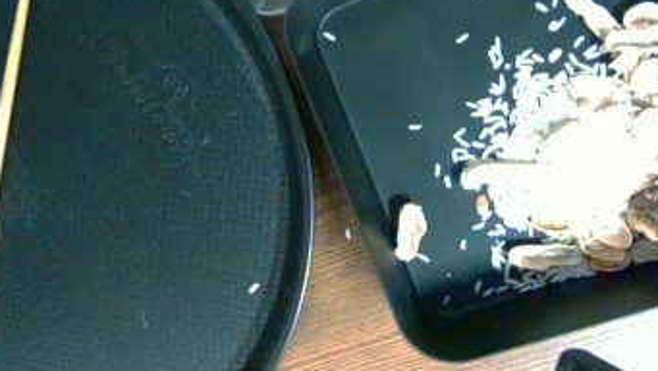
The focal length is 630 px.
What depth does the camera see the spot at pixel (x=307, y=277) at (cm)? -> I'd say 32.1 centimeters.
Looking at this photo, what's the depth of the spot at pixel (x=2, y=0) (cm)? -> 34.3 centimeters or so.
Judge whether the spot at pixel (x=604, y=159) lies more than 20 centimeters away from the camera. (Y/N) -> Y
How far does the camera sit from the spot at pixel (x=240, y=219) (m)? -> Estimated at 0.338 meters.
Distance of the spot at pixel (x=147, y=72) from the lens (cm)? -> The depth is 33.5 centimeters.
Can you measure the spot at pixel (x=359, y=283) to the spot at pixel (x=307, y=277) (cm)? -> That's roughly 3.3 centimeters.
